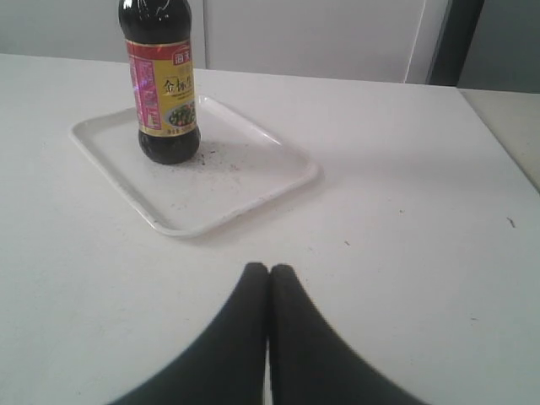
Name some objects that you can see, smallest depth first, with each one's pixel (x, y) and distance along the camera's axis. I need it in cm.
- dark soy sauce bottle: [157, 33]; 37.1 cm
- white plastic tray: [239, 166]; 45.9 cm

